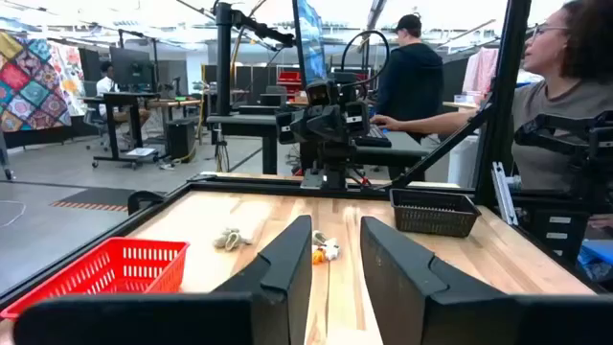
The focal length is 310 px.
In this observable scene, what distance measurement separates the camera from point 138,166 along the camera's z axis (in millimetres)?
4117

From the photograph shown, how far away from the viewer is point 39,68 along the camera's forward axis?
472.1cm

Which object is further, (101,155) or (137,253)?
(101,155)

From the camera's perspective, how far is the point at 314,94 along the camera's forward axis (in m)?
0.604

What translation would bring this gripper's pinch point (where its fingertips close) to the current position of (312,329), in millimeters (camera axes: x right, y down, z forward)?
(-6, 151, 233)

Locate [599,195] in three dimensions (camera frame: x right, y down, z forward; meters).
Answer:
(0.663, 0.047, 0.703)

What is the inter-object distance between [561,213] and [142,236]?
2.932 ft

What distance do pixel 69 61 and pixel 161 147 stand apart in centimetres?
219.0

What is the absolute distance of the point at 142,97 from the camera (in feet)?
13.164

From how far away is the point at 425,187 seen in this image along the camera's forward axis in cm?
80.9

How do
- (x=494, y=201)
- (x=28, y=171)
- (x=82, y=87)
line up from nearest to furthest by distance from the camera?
(x=494, y=201) → (x=28, y=171) → (x=82, y=87)

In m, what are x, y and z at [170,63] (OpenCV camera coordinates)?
(-2.214, -1.774, 4.903)

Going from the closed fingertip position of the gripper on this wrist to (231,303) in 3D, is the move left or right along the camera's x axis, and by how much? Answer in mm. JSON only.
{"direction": "left", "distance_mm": 19}

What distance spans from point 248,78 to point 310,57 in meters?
3.943

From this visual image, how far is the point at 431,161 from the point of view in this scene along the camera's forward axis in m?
0.721

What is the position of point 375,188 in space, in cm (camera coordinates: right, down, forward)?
(16.2, 3.1, 75.7)

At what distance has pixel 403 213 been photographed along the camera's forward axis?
57.0 cm

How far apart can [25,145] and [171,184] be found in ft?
10.747

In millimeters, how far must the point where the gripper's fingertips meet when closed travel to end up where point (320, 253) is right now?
384

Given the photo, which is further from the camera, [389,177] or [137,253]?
[389,177]

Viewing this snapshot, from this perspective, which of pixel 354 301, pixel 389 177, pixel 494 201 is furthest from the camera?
pixel 389 177

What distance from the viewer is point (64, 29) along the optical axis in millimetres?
4790

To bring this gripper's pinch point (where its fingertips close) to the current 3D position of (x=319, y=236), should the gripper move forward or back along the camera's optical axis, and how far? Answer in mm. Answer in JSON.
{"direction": "forward", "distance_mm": 419}

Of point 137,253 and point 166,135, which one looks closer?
point 137,253

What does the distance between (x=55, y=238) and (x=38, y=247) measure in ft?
0.467

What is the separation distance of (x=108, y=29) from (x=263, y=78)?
8.628 ft

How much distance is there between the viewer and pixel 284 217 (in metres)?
0.638
